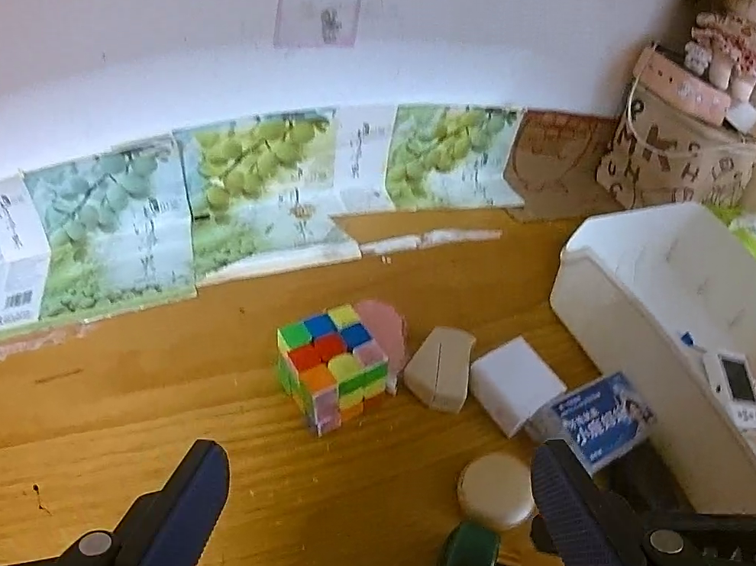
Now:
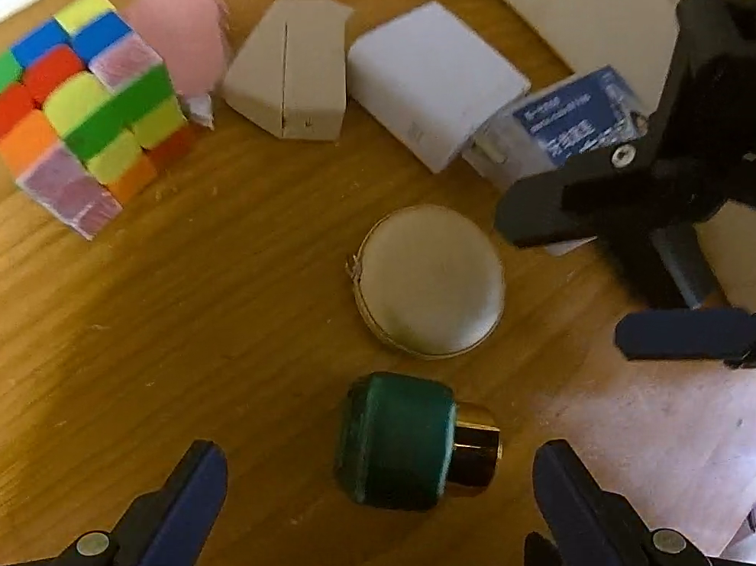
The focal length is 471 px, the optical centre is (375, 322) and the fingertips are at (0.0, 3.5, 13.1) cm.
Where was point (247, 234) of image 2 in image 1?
[406, 454]
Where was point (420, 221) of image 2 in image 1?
[496, 459]
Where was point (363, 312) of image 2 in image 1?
[460, 500]
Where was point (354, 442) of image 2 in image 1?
[445, 558]
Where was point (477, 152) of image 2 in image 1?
[531, 426]
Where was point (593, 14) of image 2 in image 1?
[613, 339]
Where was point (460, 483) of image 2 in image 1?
out of view
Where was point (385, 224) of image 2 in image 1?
[477, 460]
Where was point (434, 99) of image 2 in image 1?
[512, 395]
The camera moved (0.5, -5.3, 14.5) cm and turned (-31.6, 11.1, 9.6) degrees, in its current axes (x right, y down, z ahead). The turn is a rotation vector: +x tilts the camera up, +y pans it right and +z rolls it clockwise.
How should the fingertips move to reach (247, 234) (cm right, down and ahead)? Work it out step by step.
In image 1: (406, 454)
Lens distortion: too large to triangulate
Depth by eye ~ 15.9 cm
Right of the camera ~ -4.5 cm
Down from the camera ~ -3.1 cm
From the fingertips = (right, down, depth) - fingertips = (-4.5, -3.1, 15.9) - (0.0, 3.5, 13.1) = (-4.5, -6.6, 2.8) cm
Would the fingertips close on that exact spot? no
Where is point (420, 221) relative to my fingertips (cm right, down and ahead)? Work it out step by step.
In image 1: (496, 459)
Lens distortion: too large to triangulate
Depth by eye ~ 15.6 cm
Right of the camera = (x - centre x) * depth / focal length = (420 - 375) * 15.6 / 471 = 1.5 cm
Down from the camera = (y - centre y) * depth / focal length = (221 - 322) * 15.6 / 471 = -3.3 cm
From the fingertips = (right, down, depth) - fingertips = (1.5, -3.3, 15.6) - (0.0, 3.5, 13.1) = (1.5, -6.8, 2.5) cm
Would the fingertips close on that exact spot? no
